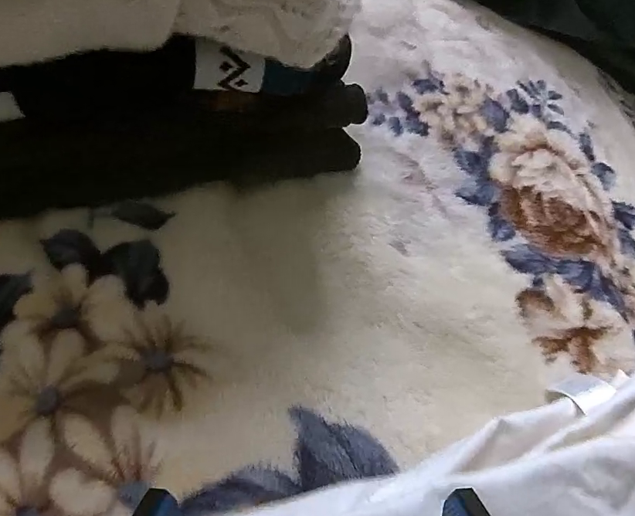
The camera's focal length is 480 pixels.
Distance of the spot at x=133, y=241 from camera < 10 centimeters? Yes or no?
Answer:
no
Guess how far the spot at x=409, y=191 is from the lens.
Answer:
Around 23.0 centimeters.
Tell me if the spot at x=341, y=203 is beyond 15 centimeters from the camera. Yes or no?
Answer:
yes
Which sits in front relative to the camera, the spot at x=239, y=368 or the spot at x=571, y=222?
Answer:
Should be the spot at x=239, y=368.
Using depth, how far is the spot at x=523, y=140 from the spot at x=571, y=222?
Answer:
It comes to 5.9 centimeters.
